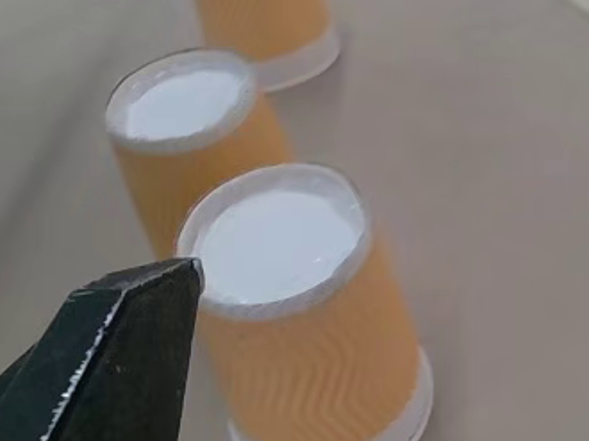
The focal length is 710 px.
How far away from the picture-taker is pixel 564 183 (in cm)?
29.3

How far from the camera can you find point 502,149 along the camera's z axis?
0.316m

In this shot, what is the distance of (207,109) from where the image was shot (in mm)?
238

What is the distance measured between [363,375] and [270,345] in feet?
0.104

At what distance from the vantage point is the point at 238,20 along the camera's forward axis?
1.157 ft

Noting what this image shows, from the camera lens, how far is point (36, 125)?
0.411 m

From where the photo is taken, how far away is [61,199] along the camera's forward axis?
0.358 m

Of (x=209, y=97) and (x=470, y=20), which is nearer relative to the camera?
(x=209, y=97)

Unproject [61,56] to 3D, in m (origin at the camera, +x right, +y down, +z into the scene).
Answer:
(-0.145, -0.103, 0.462)

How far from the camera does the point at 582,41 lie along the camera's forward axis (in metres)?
0.363

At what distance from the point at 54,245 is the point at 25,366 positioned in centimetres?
27.9

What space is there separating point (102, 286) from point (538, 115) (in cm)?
29.0

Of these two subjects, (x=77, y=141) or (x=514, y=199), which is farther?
(x=77, y=141)

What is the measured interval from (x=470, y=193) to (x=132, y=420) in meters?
0.247

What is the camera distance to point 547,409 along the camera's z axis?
0.221 metres

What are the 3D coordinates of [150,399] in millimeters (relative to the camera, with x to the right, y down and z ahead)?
(-16, 20, 80)

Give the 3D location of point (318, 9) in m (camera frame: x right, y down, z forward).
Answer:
(0.013, -0.111, 0.376)

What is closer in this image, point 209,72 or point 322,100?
point 209,72

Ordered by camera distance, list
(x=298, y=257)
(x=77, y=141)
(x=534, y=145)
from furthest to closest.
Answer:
1. (x=77, y=141)
2. (x=534, y=145)
3. (x=298, y=257)

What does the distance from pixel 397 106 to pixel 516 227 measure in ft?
0.343

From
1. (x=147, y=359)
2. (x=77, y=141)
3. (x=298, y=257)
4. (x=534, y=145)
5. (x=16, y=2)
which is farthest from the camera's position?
(x=16, y=2)

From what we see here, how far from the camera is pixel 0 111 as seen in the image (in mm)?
429

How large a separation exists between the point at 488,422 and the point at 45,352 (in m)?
0.185
